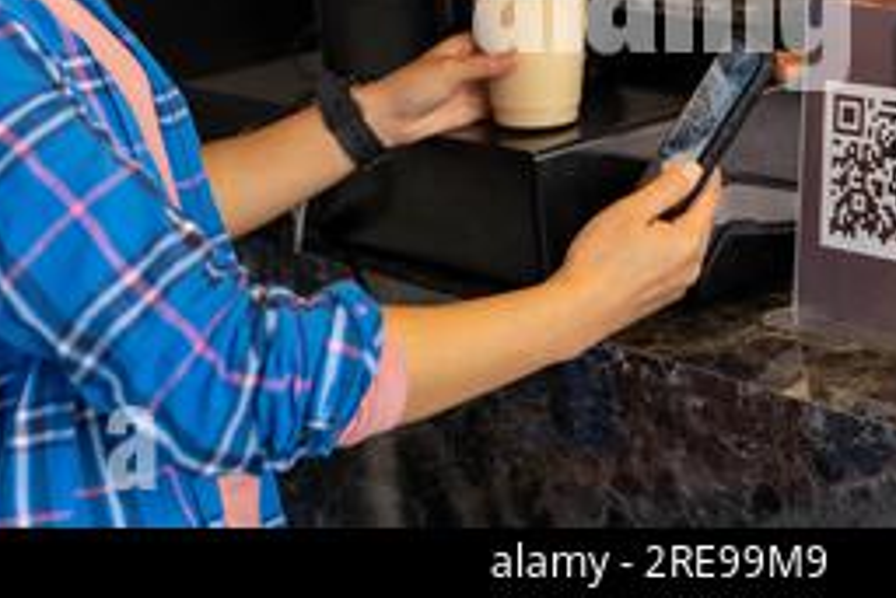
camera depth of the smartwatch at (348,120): 2.09 m
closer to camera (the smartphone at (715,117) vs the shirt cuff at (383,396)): the shirt cuff
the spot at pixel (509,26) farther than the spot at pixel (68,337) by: 0.46 m
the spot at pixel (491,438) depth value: 2.19 m
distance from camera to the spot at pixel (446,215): 2.12 m
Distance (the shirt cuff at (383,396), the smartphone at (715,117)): 0.35 m
